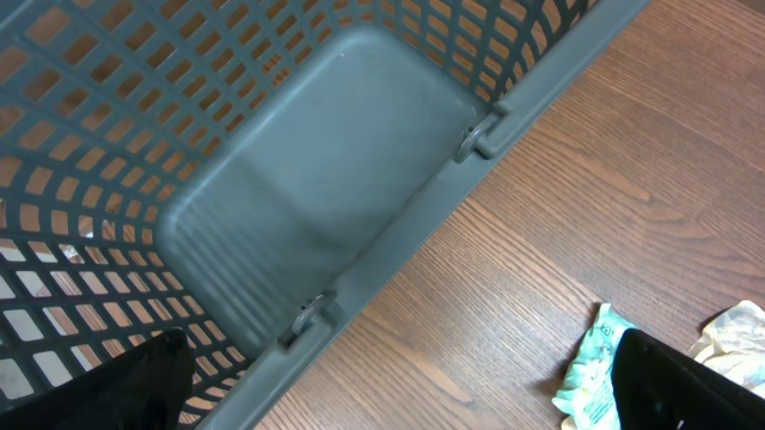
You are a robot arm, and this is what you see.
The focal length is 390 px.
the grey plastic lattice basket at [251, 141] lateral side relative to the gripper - Left
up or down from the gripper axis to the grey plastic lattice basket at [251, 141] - Down
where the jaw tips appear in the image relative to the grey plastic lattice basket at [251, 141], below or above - Below
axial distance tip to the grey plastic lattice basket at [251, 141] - 14.6 in
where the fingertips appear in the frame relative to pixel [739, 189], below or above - Below
